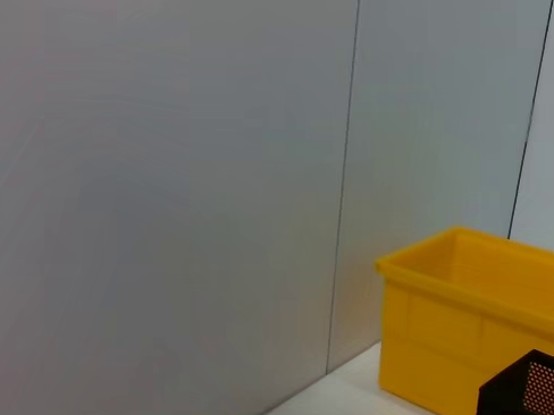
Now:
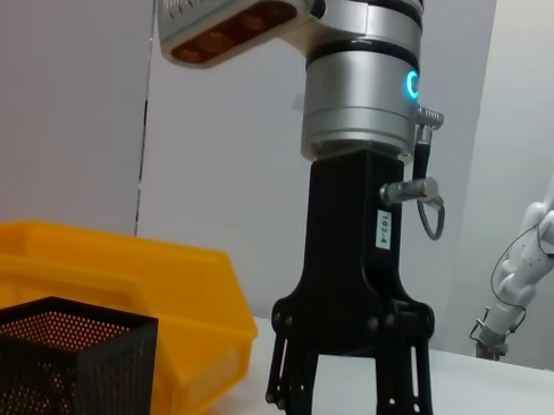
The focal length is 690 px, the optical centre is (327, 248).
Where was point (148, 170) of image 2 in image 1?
[533, 148]
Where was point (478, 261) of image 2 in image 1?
out of view
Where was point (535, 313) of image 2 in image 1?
out of view
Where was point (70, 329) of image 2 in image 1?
[551, 380]
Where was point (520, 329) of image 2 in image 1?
out of view
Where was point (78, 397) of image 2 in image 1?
out of view
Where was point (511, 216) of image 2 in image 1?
out of view
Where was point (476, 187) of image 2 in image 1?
out of view
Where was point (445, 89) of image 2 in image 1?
out of view
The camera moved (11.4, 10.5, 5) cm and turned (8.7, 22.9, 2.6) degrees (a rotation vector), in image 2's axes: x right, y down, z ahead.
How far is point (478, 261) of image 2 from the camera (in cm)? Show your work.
In image 1: out of view, so can't triangulate
Estimated depth ≈ 247.0 cm
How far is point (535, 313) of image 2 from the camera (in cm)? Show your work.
In image 1: out of view, so can't triangulate
Estimated depth ≈ 247.8 cm
